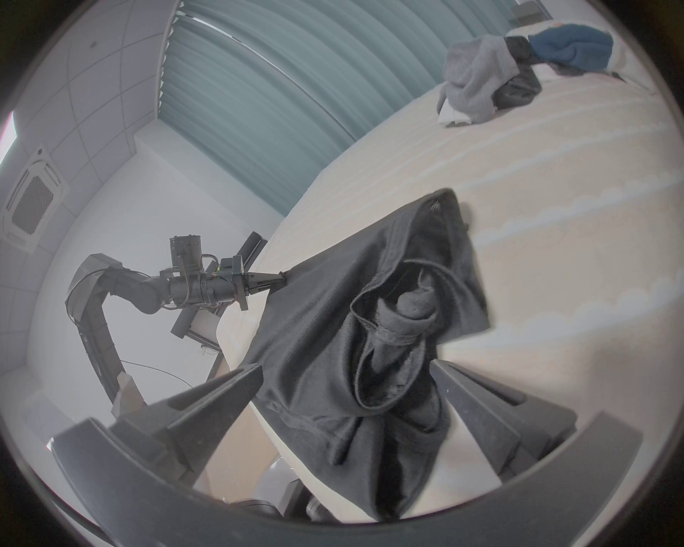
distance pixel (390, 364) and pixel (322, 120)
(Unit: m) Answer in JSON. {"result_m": 1.791}
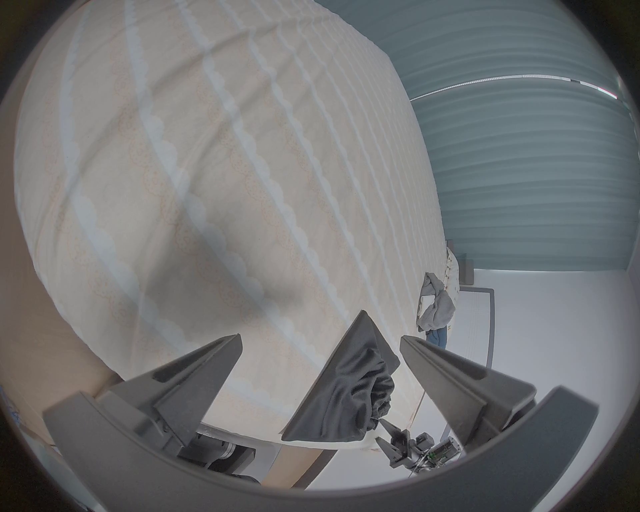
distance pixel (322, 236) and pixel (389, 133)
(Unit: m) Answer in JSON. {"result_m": 0.413}
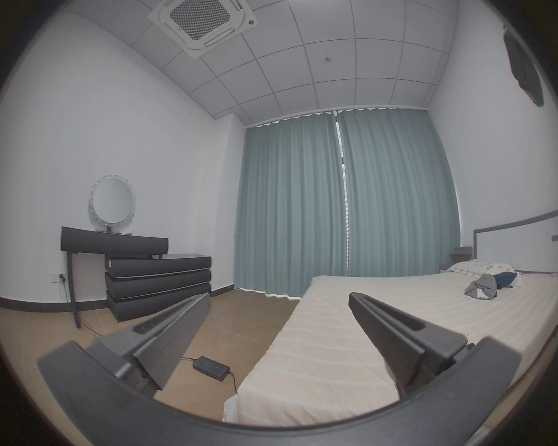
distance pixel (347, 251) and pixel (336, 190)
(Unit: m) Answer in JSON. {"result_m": 0.796}
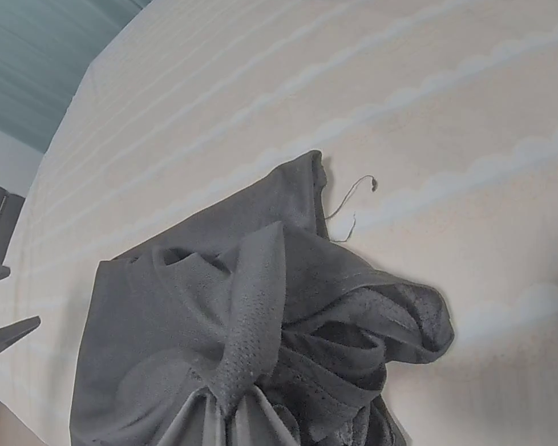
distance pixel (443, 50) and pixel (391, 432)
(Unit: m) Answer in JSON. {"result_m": 0.249}
